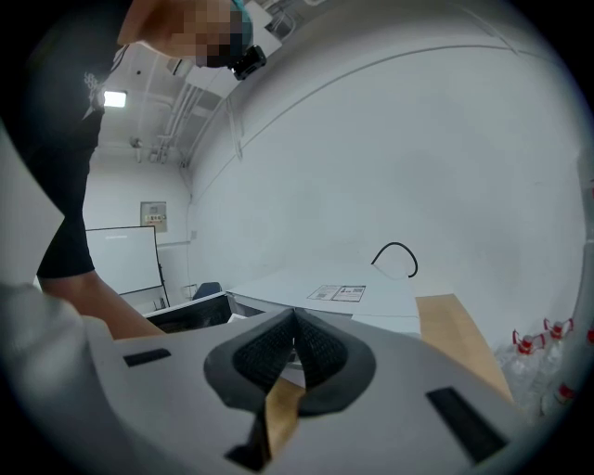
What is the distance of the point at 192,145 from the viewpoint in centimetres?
160.7

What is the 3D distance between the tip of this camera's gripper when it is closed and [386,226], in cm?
61.7

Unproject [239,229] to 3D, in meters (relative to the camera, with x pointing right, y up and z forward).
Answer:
(-0.496, 0.070, 1.170)

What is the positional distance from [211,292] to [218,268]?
1.030ft

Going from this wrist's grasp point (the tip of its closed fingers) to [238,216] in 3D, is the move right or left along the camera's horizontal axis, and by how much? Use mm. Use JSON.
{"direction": "left", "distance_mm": 510}

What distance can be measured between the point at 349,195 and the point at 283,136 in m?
0.621

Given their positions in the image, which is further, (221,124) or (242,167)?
(221,124)

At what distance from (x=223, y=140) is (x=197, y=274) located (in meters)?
2.031

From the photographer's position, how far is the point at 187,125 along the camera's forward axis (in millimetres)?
1306

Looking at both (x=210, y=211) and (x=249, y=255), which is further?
(x=210, y=211)

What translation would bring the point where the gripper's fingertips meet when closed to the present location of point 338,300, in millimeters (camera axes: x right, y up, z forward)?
(72, -45, 99)

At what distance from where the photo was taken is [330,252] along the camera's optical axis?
2.384 ft

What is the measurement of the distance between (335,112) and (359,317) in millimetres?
937

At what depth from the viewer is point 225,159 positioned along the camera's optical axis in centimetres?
125.6

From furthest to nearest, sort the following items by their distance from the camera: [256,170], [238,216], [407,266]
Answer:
[238,216]
[256,170]
[407,266]

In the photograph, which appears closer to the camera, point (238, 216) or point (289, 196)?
point (289, 196)

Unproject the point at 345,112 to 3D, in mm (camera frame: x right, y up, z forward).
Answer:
(264, 678, 588)

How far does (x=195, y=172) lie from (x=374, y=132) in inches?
96.15

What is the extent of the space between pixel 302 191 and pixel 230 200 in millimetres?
791

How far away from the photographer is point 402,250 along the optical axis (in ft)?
1.737

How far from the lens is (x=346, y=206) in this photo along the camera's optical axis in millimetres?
656

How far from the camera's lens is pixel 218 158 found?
1357 mm

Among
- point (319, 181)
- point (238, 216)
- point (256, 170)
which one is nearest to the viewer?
point (319, 181)

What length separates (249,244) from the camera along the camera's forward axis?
1111 millimetres

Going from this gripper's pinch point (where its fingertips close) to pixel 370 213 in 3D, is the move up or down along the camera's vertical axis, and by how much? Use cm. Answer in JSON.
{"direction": "up", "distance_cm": 16.2}

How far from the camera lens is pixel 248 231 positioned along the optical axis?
110.5 centimetres

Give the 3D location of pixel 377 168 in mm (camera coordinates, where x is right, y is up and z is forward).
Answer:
(368, 317, 553)
